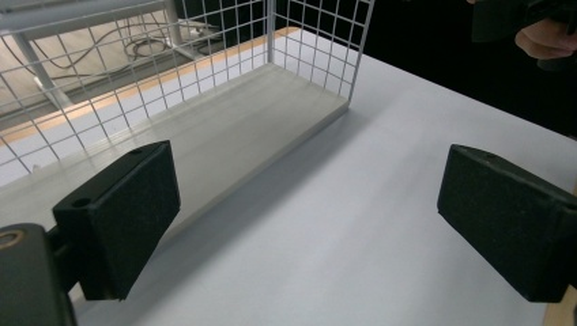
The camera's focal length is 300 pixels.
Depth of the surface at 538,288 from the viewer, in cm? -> 6.7
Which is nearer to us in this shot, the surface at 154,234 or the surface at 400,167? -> surface at 154,234
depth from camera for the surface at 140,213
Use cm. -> 7.5
